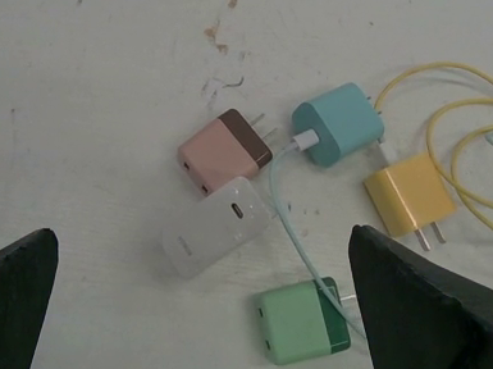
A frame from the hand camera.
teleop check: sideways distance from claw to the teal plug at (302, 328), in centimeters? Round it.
About 5 cm to the right.

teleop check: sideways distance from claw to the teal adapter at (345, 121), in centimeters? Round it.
About 8 cm to the right.

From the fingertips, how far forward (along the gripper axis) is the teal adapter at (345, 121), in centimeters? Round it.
About 14 cm.

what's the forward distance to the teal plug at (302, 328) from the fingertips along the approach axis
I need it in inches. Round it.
Approximately 1 in.

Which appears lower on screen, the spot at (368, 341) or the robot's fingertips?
In the photo, the spot at (368, 341) appears lower than the robot's fingertips.

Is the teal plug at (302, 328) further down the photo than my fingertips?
Yes.

